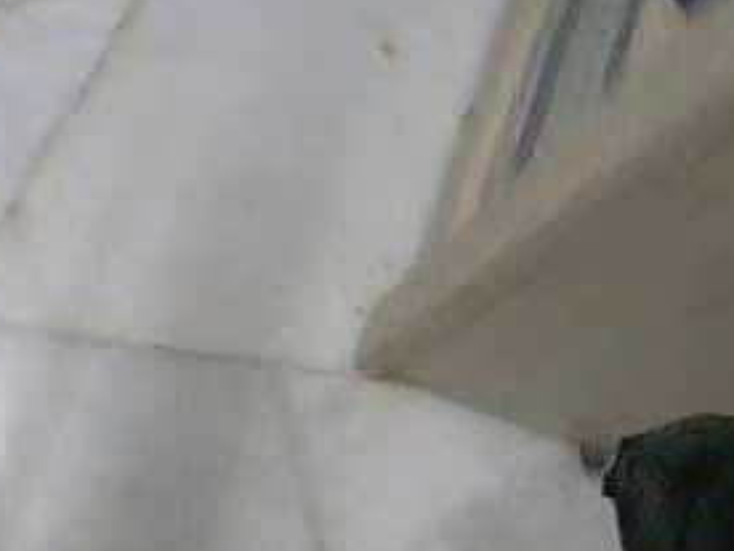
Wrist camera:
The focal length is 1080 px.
- Which is nearest the camera out of point (509, 73) and point (634, 523)? Reply in plain English.
- Between point (634, 523) and point (509, 73), the nearer to the camera turns out to be point (634, 523).
- Could you estimate how far point (142, 448) is from the camera? Reply in plain English.
- Measured from the camera, point (142, 448) is 25.2in away.
- Distance of point (331, 187) from the lens? Reply in plain English.
- From the lens, point (331, 187) is about 28.4in away.
